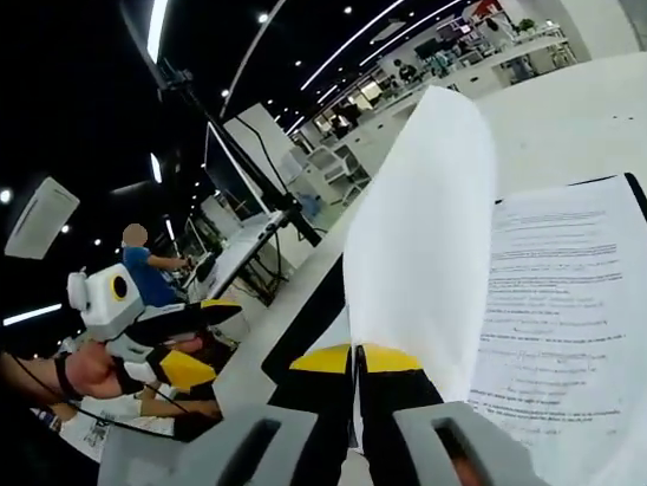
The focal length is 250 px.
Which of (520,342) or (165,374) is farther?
(165,374)

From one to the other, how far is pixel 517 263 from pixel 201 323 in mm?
333

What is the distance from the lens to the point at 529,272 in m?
0.156

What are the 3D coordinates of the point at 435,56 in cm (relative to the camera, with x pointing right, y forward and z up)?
(226.8, 385.5, 403.7)

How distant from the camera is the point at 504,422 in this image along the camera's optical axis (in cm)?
9.1

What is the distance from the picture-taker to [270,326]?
0.456m

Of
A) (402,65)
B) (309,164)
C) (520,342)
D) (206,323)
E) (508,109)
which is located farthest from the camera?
(402,65)

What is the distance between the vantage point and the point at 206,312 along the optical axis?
257 millimetres

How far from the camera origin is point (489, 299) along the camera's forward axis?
0.568ft

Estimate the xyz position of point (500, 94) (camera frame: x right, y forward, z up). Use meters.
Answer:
(0.599, 0.592, 0.525)

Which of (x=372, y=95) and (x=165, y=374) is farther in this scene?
(x=372, y=95)

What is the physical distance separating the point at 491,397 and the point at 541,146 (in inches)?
14.95

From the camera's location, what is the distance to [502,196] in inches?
10.29

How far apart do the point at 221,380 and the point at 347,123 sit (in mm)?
5111

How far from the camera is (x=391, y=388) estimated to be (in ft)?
0.241

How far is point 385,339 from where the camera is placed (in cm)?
12.4

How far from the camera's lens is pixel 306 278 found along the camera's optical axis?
51.7cm

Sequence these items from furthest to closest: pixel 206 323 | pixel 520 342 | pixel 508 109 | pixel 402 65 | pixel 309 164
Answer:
pixel 402 65 → pixel 309 164 → pixel 508 109 → pixel 206 323 → pixel 520 342

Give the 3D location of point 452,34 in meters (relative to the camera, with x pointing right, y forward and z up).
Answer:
(2.218, 2.892, 3.824)

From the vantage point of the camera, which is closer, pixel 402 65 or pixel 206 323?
pixel 206 323

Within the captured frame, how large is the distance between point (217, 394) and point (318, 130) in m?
5.457

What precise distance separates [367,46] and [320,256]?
20.105 feet

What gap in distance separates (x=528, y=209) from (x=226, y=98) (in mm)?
4397
